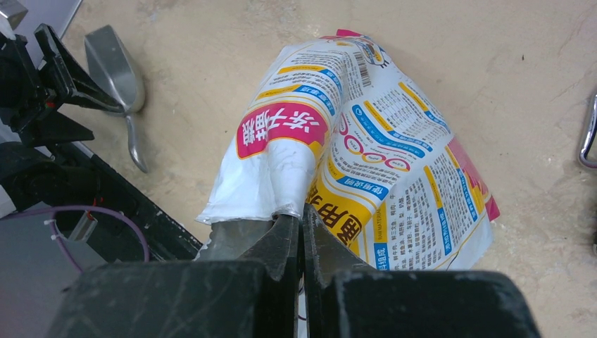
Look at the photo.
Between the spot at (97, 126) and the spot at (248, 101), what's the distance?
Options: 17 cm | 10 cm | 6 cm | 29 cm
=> 29 cm
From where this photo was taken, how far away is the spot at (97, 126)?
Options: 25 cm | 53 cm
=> 53 cm
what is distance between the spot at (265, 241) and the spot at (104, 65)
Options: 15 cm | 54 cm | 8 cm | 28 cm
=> 54 cm
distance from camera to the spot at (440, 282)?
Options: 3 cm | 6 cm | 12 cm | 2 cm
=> 3 cm
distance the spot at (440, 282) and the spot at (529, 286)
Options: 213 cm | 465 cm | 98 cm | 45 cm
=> 45 cm
